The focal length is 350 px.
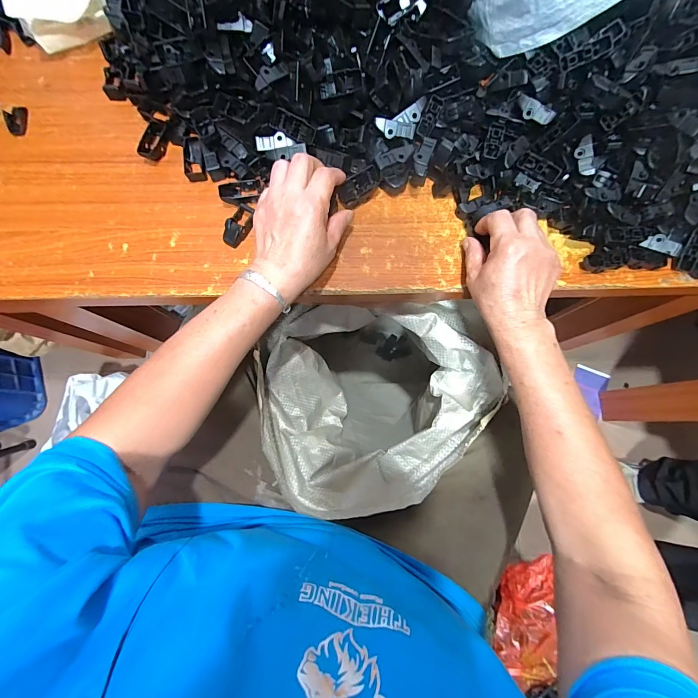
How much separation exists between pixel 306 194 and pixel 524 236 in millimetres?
212

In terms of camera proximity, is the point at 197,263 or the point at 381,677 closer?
the point at 381,677

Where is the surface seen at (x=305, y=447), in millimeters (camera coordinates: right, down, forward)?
(-62, 141, 498)

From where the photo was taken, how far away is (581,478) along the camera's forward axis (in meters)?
0.295

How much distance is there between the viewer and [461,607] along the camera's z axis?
0.405 metres

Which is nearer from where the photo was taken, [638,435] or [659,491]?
[659,491]

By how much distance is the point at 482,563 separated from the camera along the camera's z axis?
1.419 ft

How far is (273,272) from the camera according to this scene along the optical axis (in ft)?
1.102

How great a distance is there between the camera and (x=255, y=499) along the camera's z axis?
0.436 m

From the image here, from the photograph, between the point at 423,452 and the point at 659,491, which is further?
the point at 659,491

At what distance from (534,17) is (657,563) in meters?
0.542

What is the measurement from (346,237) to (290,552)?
0.339 metres

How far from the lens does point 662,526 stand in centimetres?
91.5

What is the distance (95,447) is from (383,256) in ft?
1.099

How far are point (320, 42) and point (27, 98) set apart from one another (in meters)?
0.394

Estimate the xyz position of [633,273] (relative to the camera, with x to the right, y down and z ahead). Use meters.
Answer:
(0.332, -0.088, 0.406)

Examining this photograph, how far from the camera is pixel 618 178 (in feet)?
1.324

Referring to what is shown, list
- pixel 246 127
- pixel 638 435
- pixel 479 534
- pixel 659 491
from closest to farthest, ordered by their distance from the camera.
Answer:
pixel 246 127
pixel 479 534
pixel 659 491
pixel 638 435

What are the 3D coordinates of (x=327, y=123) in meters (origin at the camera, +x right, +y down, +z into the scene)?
(-0.026, -0.266, 0.412)

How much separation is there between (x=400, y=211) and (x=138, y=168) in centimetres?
33.4

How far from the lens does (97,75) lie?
0.467m

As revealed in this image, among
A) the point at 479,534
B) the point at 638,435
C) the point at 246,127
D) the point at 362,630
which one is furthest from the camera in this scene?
the point at 638,435

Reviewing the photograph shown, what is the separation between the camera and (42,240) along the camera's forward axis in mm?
415
